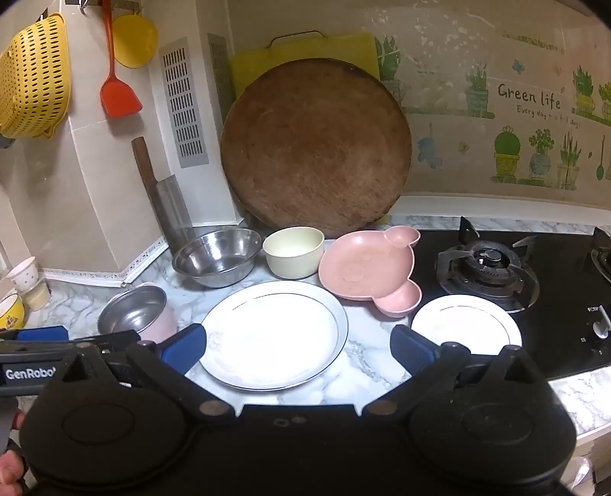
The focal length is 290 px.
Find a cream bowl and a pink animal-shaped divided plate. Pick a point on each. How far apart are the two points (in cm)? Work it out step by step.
Cream bowl: at (298, 259), depth ~ 47.7 cm
Pink animal-shaped divided plate: at (366, 264), depth ~ 51.2 cm
Difference in the image plane ~ 12.5 cm
Depth difference = 51.2 - 47.7 = 3.5 cm
Distance = sqrt(difference in the image plane**2 + depth difference**2) = sqrt(12.5**2 + 3.5**2) = 13.0 cm
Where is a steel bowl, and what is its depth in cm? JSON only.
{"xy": [219, 259], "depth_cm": 58.9}
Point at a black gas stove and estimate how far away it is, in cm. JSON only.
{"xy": [461, 264], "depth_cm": 42.4}
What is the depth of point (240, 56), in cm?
51.9
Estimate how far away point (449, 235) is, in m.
0.560
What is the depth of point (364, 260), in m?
0.522
